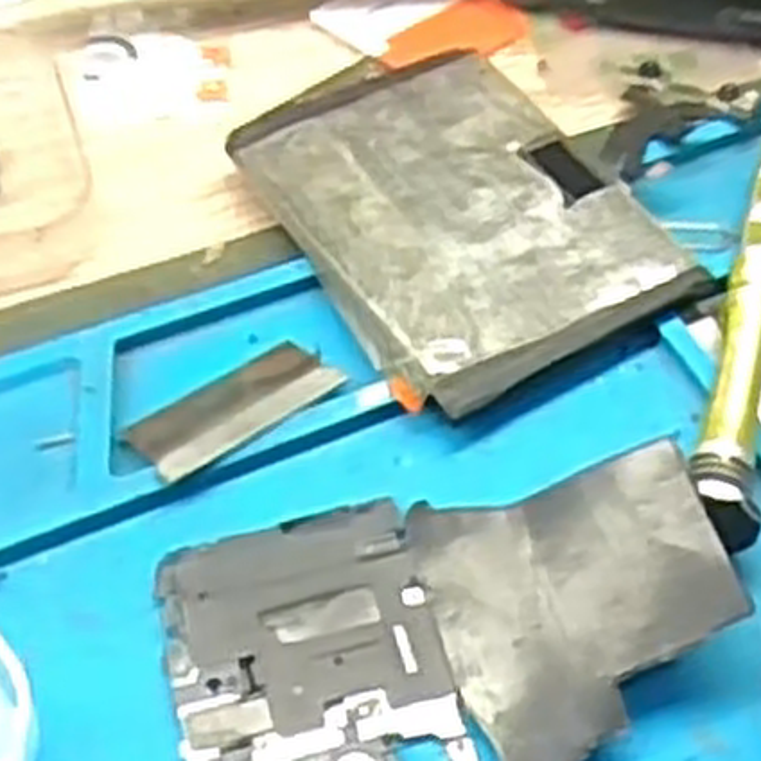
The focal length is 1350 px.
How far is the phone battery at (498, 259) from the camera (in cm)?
27.7
